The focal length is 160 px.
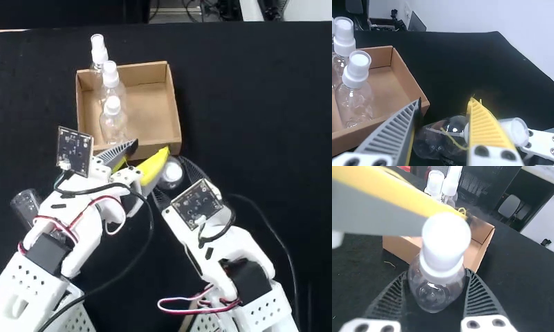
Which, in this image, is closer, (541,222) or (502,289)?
(502,289)

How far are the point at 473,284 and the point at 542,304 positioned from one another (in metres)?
0.241

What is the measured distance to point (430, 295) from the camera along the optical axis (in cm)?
10.6

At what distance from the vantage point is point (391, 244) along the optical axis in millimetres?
252

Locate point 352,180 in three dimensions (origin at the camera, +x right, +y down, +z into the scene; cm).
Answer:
(-4.9, -3.7, 8.7)

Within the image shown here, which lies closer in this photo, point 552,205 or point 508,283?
point 508,283

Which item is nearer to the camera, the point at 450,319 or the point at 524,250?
the point at 450,319

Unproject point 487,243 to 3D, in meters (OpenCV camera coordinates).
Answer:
(0.080, -0.007, 0.273)

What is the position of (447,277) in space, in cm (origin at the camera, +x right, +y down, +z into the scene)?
(0.4, 1.8, 9.1)

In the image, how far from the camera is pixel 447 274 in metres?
0.088

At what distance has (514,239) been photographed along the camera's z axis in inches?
15.11

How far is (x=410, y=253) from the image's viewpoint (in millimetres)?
242

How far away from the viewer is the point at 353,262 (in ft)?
0.778

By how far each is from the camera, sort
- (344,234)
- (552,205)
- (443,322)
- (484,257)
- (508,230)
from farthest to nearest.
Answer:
(552,205), (508,230), (484,257), (344,234), (443,322)

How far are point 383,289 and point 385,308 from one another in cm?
14.0

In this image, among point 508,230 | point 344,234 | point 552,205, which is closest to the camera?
point 344,234

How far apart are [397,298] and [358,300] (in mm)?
133

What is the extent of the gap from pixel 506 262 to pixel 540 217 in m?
1.373

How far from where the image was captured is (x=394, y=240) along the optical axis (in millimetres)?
242

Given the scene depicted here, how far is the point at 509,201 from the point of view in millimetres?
752

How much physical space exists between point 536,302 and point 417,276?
257 millimetres

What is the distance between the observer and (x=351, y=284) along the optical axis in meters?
0.215

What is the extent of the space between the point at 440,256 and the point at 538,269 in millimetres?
335
